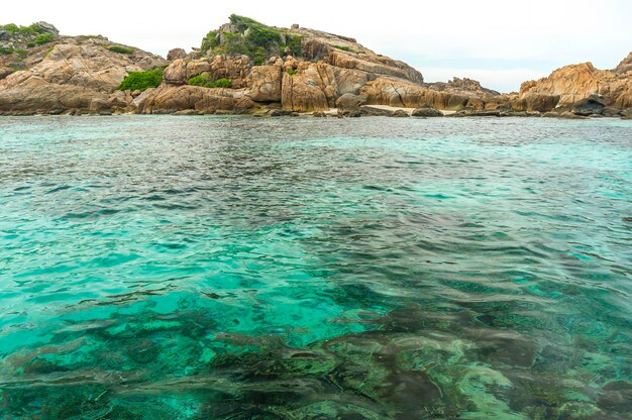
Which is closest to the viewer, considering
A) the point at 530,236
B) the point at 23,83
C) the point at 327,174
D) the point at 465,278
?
the point at 465,278

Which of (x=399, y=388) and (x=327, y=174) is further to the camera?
(x=327, y=174)

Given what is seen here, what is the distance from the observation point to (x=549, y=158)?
57.1 feet

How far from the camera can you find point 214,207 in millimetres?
9414

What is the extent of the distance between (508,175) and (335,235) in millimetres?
8579

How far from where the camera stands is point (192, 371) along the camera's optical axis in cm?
362

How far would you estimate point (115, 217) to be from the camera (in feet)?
28.1

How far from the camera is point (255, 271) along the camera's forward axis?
5957 millimetres

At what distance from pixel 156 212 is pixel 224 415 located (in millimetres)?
6813

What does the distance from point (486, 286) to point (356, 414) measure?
9.97 feet

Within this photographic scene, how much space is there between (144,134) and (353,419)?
2978 cm

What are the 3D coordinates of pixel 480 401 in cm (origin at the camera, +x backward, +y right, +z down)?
(-317, 134, 156)

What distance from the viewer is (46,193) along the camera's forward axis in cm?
1082

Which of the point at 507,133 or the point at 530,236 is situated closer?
the point at 530,236

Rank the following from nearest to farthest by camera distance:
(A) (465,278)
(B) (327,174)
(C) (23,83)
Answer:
1. (A) (465,278)
2. (B) (327,174)
3. (C) (23,83)

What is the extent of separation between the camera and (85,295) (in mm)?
5211

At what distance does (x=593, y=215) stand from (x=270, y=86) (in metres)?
53.0

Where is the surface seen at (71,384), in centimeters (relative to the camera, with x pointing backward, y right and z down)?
(-343, -216, 154)

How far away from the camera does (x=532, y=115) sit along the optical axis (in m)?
51.2

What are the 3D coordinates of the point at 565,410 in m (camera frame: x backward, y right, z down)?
(-3.01, 1.94, 1.55)

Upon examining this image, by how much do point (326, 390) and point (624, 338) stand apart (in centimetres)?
321

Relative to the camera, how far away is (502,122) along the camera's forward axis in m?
41.2
